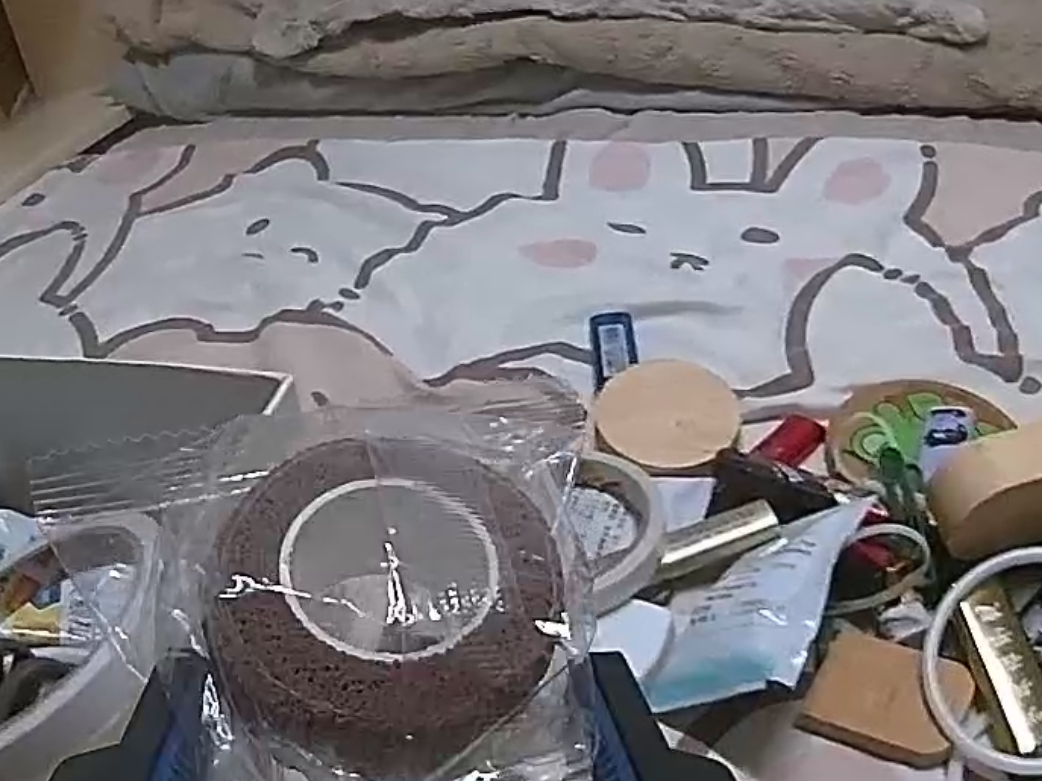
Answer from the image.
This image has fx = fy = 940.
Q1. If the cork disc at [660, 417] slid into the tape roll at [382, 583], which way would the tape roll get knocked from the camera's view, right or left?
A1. left

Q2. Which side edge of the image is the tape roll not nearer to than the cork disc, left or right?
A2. right

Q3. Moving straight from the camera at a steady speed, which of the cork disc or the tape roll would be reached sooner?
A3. the tape roll

